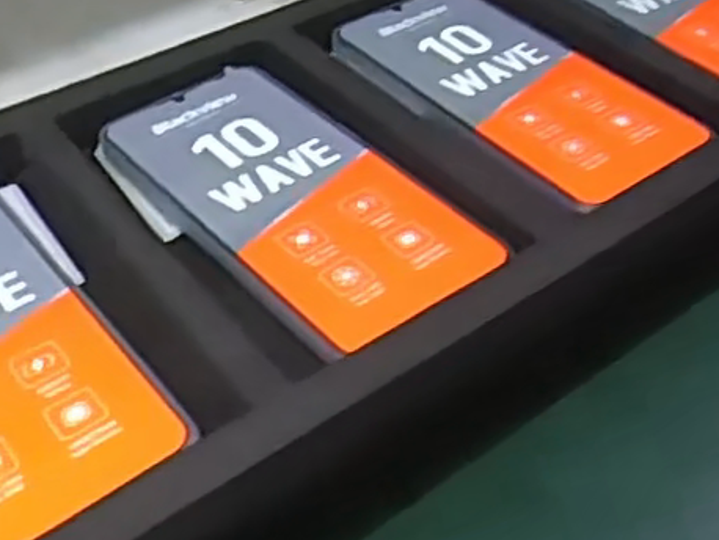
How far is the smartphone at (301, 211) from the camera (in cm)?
38.1
